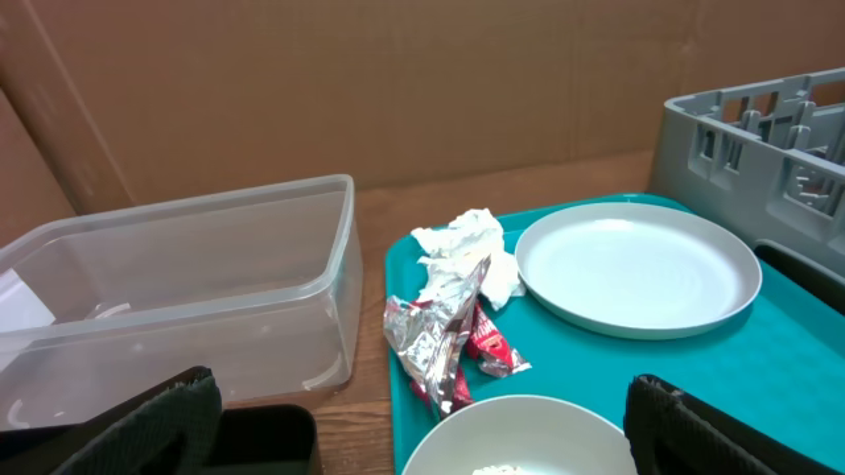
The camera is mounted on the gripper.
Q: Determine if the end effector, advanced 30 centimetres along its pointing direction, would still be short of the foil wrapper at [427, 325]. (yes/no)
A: no
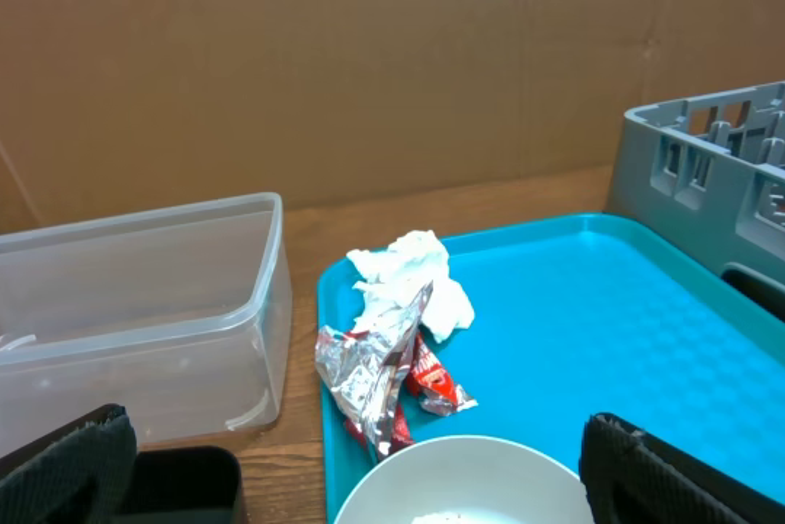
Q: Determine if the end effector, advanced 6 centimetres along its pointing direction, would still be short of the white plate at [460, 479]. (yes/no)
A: yes
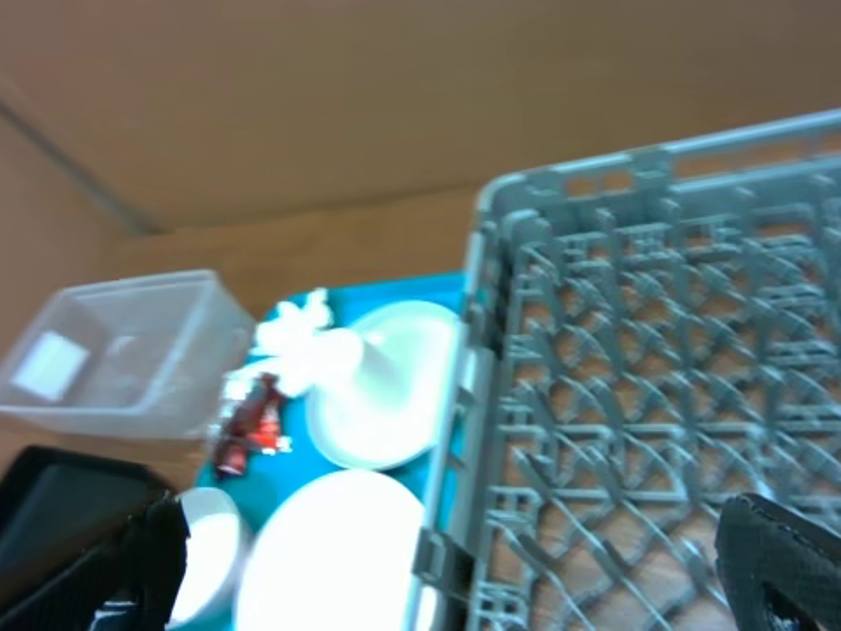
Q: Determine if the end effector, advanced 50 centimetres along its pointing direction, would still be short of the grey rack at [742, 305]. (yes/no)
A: no
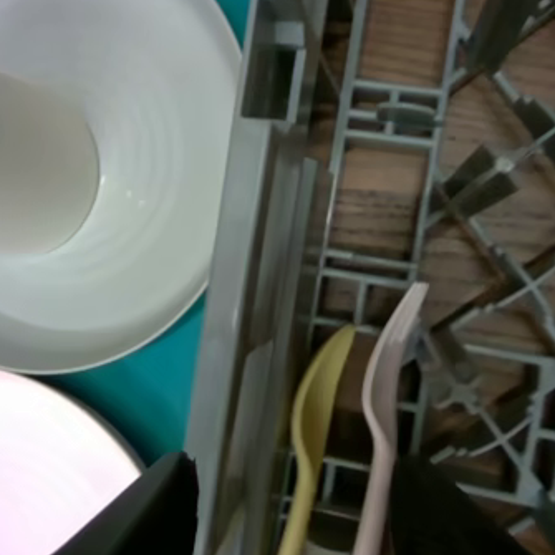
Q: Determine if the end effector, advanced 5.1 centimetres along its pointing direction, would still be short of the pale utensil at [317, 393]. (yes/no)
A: yes
